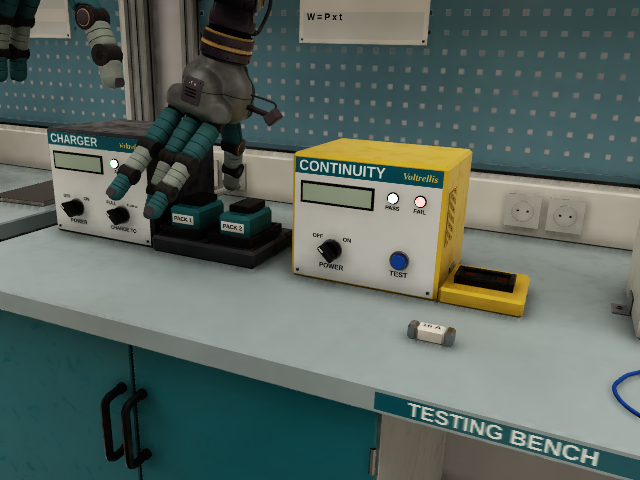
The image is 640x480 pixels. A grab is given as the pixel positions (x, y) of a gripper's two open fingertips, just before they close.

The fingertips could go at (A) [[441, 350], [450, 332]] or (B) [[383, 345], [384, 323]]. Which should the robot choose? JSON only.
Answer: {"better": "A", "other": "misses"}

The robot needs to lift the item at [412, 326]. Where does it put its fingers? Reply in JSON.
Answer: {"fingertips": [[398, 331], [463, 345]]}

